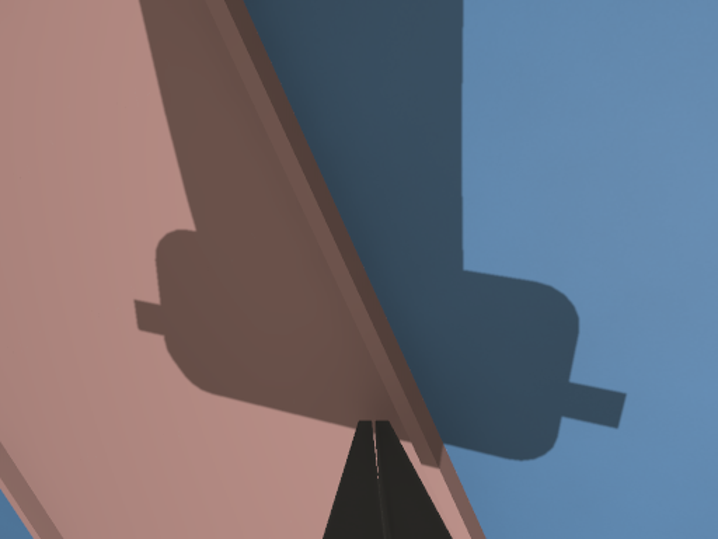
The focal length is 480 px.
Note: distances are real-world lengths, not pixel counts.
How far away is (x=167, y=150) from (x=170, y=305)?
0.171 feet

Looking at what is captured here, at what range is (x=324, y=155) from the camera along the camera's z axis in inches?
5.27

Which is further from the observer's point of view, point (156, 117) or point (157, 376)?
point (157, 376)

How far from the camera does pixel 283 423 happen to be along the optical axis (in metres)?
0.166

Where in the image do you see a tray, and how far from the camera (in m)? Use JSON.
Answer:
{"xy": [180, 288], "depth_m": 0.161}

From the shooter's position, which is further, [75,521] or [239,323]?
[75,521]

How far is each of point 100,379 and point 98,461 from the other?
0.140 feet

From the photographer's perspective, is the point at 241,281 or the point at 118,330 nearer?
the point at 241,281

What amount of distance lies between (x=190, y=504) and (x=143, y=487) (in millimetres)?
22

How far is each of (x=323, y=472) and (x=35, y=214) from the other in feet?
0.445

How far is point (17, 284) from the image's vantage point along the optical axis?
184 mm

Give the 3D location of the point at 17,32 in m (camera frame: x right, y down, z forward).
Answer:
(-0.105, -0.073, 0.148)

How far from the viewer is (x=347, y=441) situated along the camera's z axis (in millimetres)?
160

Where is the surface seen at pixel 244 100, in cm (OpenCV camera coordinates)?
(-3.2, -4.7, 13.3)

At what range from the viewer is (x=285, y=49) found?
0.128 metres

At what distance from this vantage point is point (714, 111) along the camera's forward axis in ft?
0.343

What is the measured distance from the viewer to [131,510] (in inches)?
8.17

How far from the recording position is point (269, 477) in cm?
17.6
